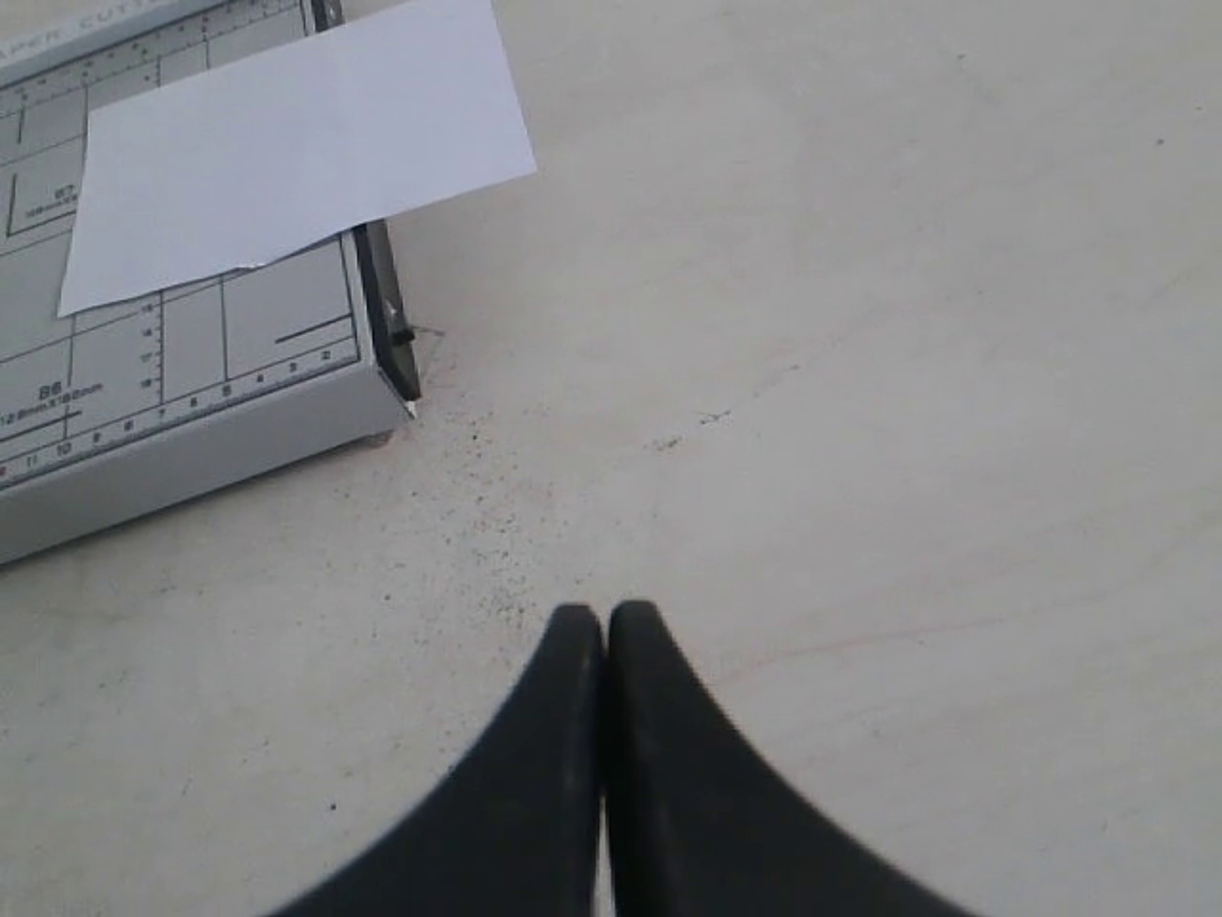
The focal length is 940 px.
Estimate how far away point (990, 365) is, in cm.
26.8
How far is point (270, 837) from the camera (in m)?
0.245
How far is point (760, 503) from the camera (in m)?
0.262
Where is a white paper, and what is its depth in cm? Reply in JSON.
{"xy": [222, 170], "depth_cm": 32.8}
